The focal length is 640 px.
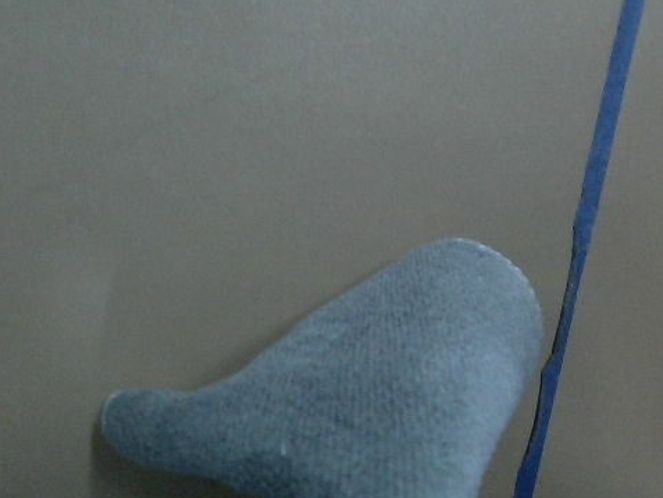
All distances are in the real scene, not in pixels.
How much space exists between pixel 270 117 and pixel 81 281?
0.087 meters

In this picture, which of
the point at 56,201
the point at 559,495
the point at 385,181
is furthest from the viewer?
the point at 559,495

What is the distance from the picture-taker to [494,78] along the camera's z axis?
0.242 m

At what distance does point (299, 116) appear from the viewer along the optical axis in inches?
9.06

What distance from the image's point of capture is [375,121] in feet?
0.776

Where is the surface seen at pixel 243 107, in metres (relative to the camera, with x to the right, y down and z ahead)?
(-0.031, -0.050, 0.225)

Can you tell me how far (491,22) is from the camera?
0.237m

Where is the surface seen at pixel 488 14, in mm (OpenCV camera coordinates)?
(59, -88, 236)

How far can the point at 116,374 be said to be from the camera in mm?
237

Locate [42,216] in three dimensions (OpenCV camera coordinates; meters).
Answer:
(-0.097, -0.011, 0.220)

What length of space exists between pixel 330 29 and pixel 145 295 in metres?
0.115

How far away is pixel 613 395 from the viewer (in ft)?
0.943

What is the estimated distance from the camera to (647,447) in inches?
11.72

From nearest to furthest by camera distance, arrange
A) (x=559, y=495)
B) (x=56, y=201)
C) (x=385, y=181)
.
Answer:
(x=56, y=201) → (x=385, y=181) → (x=559, y=495)

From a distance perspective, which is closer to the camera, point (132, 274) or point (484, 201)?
point (132, 274)

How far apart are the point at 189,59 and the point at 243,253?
0.071m

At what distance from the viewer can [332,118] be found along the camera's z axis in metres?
0.233

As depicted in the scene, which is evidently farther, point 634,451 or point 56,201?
point 634,451

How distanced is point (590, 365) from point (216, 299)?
0.164 meters

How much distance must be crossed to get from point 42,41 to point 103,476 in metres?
0.155

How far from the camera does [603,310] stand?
0.907 ft

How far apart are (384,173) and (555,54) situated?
8.3cm

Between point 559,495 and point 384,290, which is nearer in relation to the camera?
point 384,290
